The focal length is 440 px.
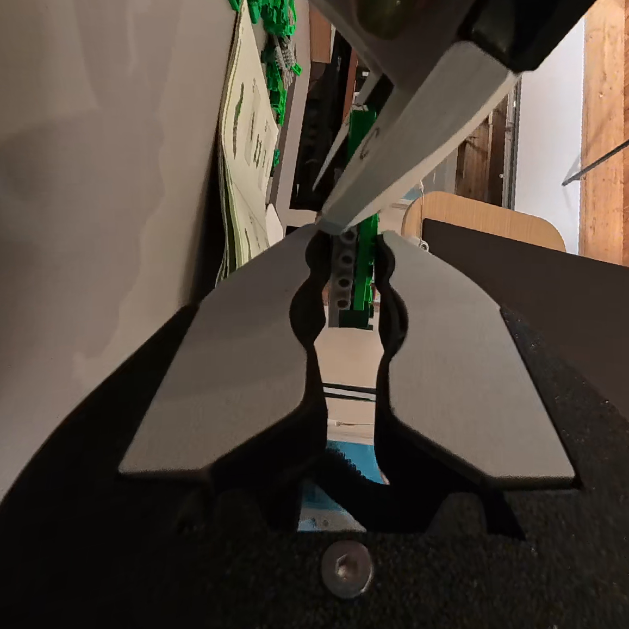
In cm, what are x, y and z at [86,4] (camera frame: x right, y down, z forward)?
(-5.8, -8.0, 10.9)

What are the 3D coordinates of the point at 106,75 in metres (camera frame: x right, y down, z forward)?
(-0.059, -0.069, 0.124)

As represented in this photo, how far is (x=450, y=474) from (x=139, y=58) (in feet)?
0.50

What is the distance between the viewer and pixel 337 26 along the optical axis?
0.08 meters

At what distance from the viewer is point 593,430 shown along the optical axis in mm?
68

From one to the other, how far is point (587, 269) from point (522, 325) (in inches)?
22.04

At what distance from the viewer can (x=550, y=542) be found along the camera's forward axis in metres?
0.06

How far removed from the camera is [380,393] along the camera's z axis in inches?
3.00

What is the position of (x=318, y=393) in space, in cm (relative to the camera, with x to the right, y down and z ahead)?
(0.1, 1.3, 7.9)

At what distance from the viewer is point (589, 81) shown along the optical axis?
3.95 metres

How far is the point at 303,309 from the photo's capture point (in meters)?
0.10

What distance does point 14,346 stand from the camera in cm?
11.0

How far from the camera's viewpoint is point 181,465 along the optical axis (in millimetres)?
69

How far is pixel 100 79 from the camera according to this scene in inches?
4.78
